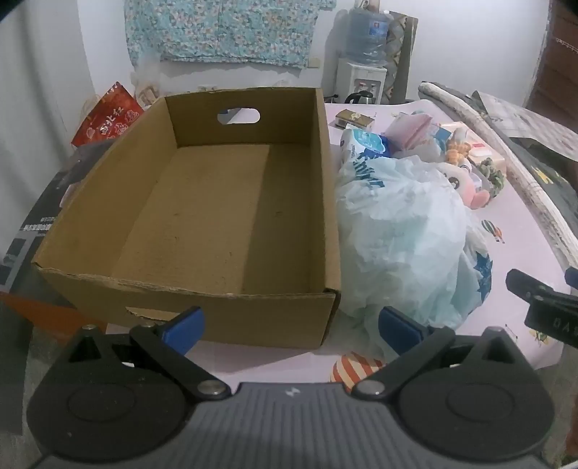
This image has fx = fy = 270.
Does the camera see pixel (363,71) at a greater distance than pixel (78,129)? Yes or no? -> Yes
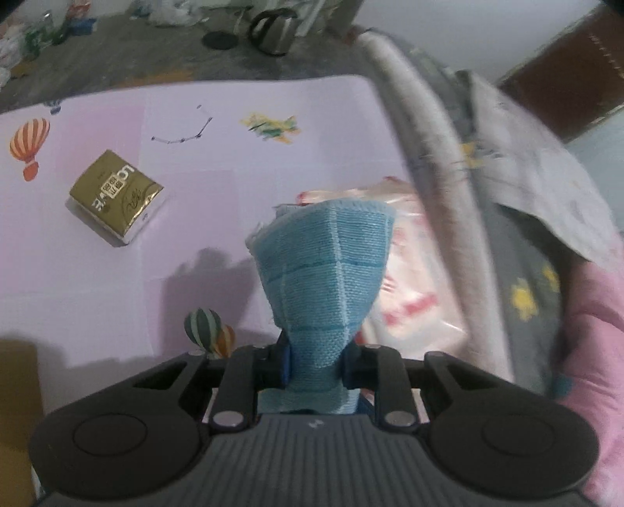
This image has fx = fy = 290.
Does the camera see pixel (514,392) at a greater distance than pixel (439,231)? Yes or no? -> No
